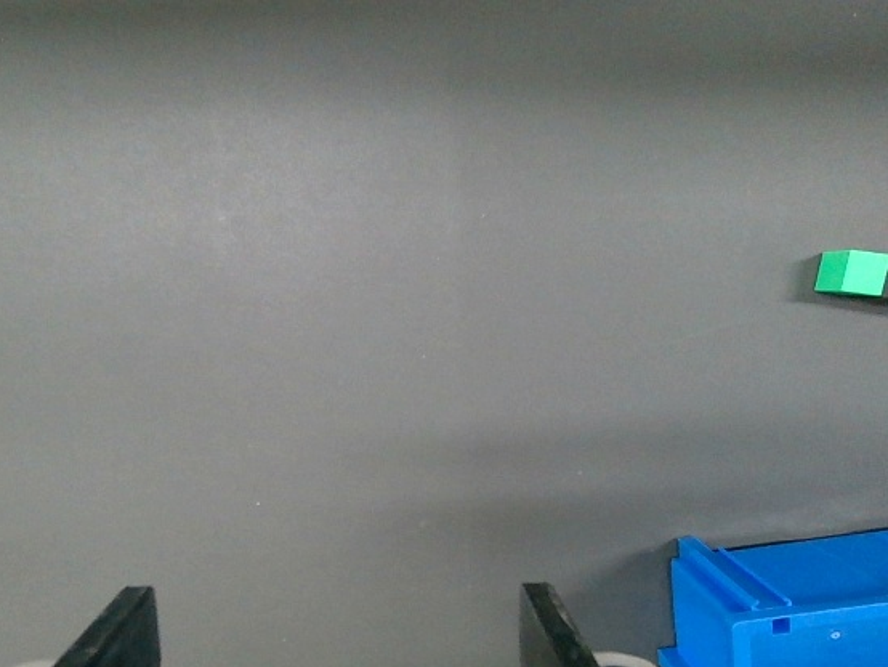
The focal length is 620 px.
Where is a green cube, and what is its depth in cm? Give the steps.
Position in the image: (858, 273)
Endpoints: (850, 293), (853, 250)
Apparent span = √((853 - 850)² + (293 - 250)²) = 43 px
Real span ≈ 3.7 cm
Distance from the camera = focal length · real span / apparent span = 620 · 3.7 / 43 = 53.3 cm
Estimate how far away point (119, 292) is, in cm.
56.6
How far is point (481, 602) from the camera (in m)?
0.61
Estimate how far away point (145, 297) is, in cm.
56.7
